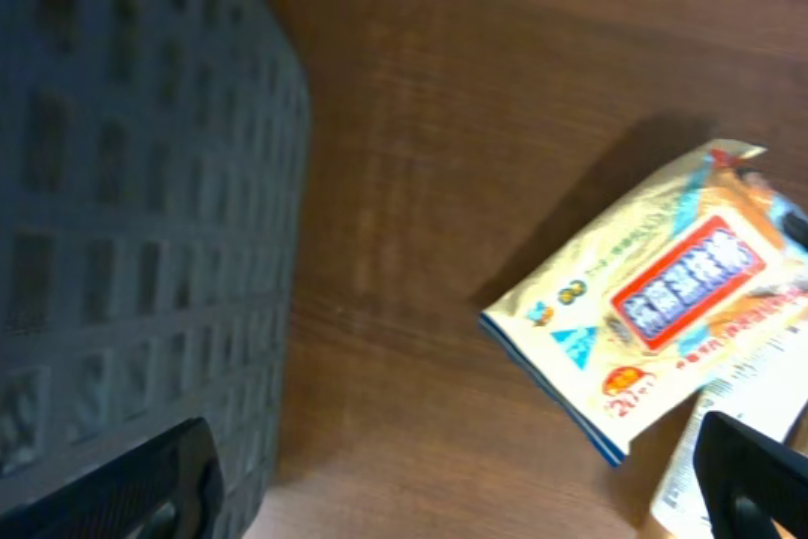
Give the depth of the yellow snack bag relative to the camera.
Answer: 11.6 inches.
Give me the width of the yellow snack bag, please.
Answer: 4.5 inches.
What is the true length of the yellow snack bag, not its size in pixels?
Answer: 7.3 inches.
